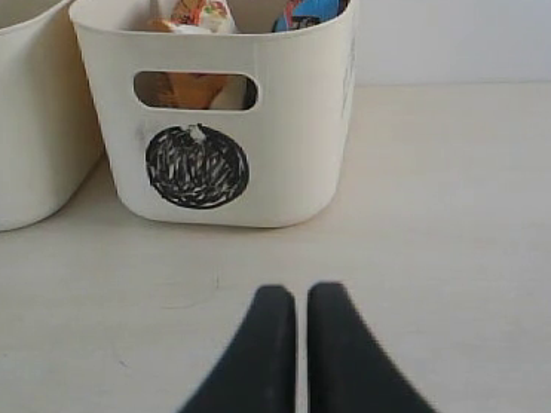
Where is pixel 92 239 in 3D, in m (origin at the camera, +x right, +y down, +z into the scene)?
(-0.123, 0.022, 0.504)

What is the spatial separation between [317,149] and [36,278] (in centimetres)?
19.3

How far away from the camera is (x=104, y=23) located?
50.2 centimetres

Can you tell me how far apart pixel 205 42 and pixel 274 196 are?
0.378 feet

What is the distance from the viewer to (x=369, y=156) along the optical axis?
58.0 cm

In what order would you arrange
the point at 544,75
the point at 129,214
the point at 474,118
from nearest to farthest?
the point at 129,214, the point at 474,118, the point at 544,75

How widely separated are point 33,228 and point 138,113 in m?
0.127

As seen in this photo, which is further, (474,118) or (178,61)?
(474,118)

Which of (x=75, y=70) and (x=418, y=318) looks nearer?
(x=418, y=318)

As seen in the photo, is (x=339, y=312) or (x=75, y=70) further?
(x=75, y=70)

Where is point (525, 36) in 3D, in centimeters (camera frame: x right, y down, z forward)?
(22.8, -15.5, 65.3)

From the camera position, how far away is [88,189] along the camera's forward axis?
1.838ft

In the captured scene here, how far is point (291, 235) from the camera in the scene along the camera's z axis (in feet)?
1.623

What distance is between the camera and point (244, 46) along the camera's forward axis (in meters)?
0.412

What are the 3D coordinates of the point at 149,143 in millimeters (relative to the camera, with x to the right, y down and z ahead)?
(-80, -40, 467)

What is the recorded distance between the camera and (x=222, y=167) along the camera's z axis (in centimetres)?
46.7

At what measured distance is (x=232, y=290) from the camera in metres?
0.451

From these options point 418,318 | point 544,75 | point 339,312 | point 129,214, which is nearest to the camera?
point 339,312

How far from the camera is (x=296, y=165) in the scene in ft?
1.535

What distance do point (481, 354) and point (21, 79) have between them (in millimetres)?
312

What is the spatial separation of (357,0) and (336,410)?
43.4cm

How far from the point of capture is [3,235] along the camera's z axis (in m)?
0.514

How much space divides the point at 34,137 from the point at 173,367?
0.182 m
